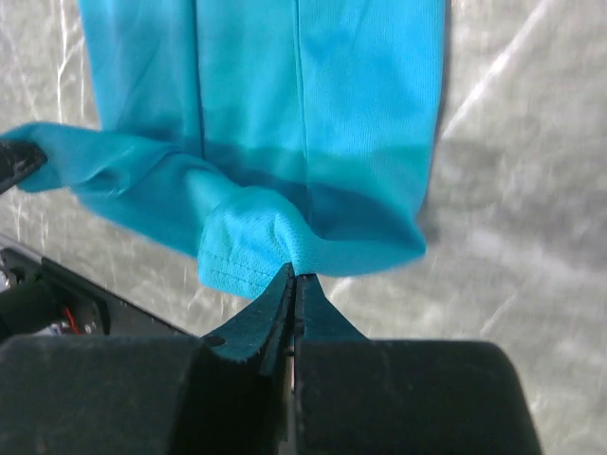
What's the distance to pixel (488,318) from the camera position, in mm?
Roughly 203 mm.
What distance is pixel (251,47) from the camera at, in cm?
The camera is 20.4 cm from pixel (251,47).
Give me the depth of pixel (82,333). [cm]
Close to 44.9 cm.
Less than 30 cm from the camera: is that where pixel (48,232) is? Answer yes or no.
no
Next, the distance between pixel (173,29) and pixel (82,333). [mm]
Looks like 389 mm.
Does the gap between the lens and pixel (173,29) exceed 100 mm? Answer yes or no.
yes
